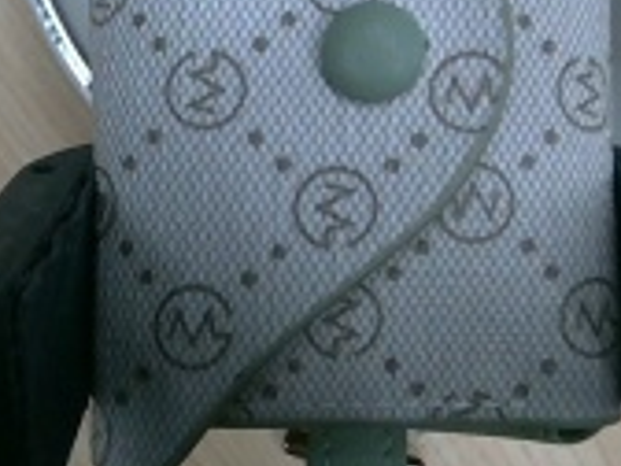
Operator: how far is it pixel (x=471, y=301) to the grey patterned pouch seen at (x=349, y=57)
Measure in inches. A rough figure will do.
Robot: Roughly 1 inch.
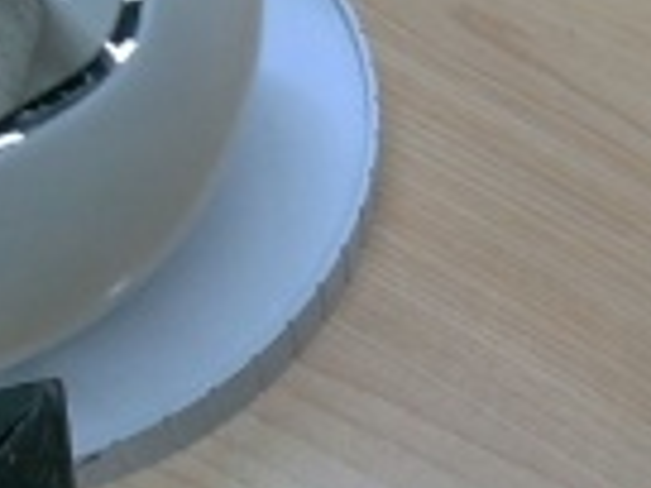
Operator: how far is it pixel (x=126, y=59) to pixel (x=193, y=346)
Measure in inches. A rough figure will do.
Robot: Roughly 3 inches.
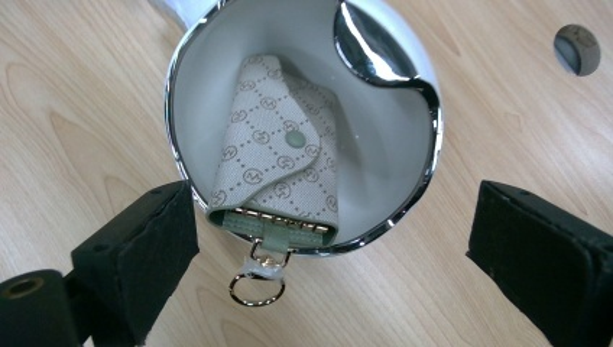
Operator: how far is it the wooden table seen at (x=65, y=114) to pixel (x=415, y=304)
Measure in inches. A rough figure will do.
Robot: Roughly 11 inches.
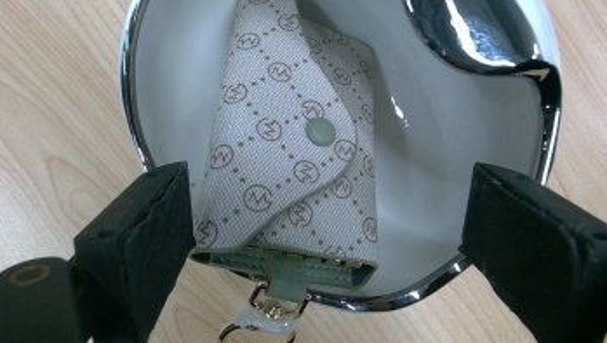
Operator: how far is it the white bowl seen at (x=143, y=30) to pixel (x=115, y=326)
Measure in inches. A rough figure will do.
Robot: Roughly 3 inches.
